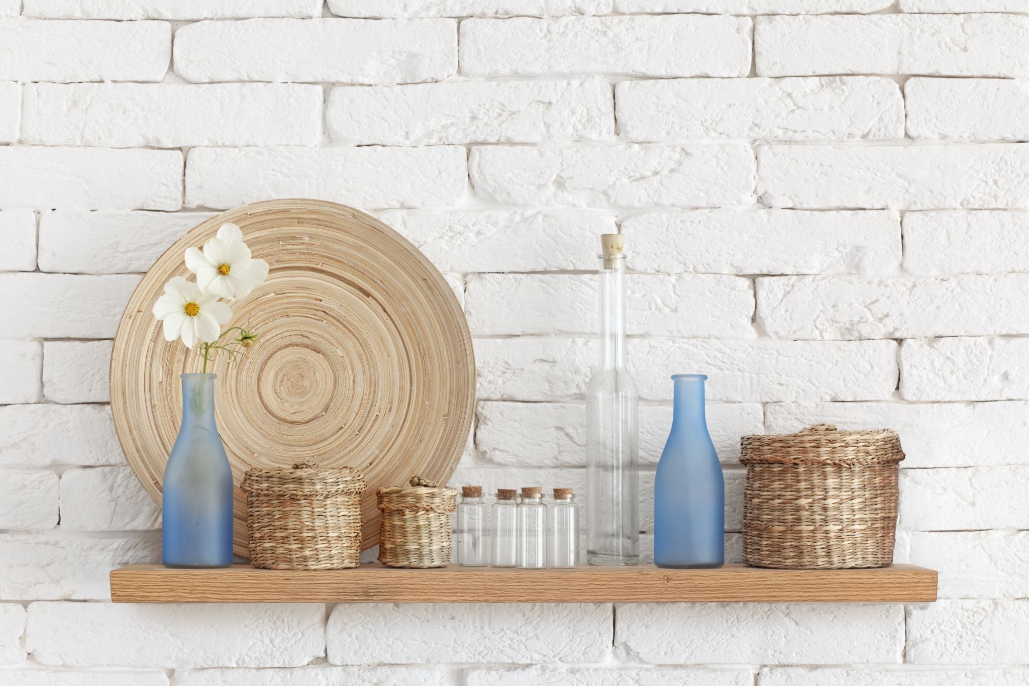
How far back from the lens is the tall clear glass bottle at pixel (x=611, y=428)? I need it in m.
approximately 1.331 metres
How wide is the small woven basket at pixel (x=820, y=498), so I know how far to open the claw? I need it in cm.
approximately 14.4 centimetres
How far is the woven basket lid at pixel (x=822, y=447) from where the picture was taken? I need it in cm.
approximately 128.1 centimetres
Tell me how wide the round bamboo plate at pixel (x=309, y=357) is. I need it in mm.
approximately 351 millimetres
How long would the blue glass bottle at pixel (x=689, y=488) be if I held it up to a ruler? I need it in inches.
approximately 7.1 inches
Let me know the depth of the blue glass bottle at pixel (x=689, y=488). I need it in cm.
approximately 130.6 centimetres
